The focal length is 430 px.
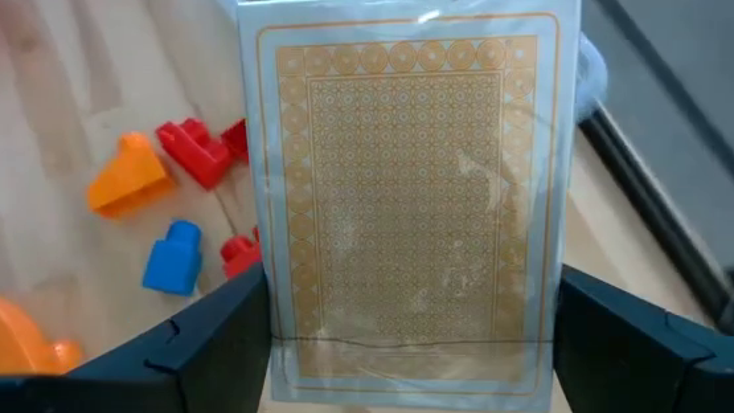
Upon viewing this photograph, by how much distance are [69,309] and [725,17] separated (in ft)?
7.15

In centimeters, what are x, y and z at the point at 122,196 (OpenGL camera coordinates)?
(-20.4, 0.8, -36.0)

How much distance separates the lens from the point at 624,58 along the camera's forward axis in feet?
4.94

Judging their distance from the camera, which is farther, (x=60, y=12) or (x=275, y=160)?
(x=60, y=12)

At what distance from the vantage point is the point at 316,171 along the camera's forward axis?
0.298 feet

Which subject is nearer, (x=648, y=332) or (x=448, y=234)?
(x=648, y=332)

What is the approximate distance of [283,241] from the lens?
9.4 centimetres

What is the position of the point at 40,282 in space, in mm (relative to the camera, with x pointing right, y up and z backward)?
(-273, -64, -360)

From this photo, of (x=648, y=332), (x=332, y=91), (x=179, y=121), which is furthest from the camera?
(x=179, y=121)

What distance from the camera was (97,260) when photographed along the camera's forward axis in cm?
36.9

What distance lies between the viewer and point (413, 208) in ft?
0.29

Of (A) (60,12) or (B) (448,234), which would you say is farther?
(A) (60,12)

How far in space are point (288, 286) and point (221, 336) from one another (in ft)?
0.08

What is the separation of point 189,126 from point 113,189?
0.274 feet

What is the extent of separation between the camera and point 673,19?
1583 millimetres

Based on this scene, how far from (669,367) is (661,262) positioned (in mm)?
418

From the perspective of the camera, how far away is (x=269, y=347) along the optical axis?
0.313ft

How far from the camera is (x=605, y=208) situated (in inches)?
16.49

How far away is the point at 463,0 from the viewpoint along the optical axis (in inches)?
3.21

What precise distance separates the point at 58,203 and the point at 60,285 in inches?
2.91

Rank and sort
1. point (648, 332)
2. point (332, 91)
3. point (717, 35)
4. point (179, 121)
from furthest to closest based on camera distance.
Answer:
1. point (717, 35)
2. point (179, 121)
3. point (332, 91)
4. point (648, 332)

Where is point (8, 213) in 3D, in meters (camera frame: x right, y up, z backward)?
(-0.312, -0.006, -0.376)

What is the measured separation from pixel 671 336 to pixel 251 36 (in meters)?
0.09
